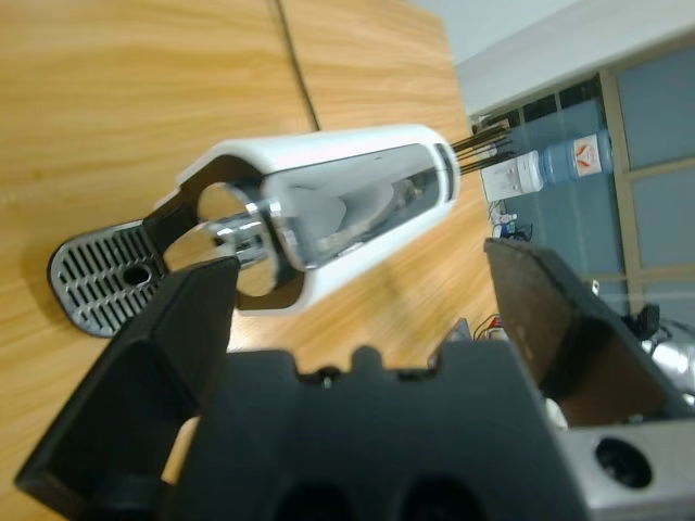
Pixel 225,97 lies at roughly 364 mm from the camera.
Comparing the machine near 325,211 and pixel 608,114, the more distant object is pixel 608,114.
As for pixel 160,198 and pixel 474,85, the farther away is pixel 474,85.
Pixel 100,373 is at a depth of 66 mm.
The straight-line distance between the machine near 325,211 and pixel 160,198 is 221 mm.
